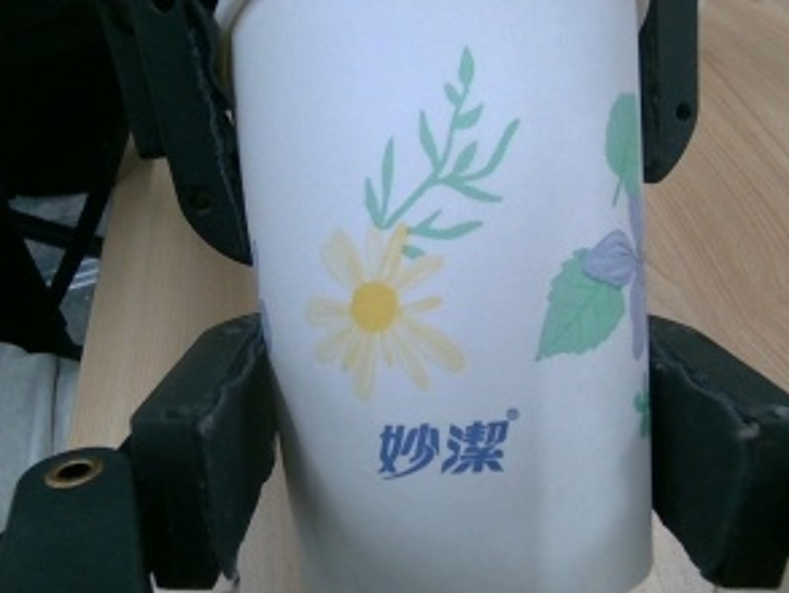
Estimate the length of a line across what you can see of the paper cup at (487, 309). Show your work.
Physical size ≈ 5.0 cm
Opposite edges: (264, 315), (641, 305)
Size in the image = sqrt((641 - 264)^2 + (315 - 305)^2) = 377 px
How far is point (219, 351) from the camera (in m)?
0.083
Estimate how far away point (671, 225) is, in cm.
25.3
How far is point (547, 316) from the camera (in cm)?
7.0
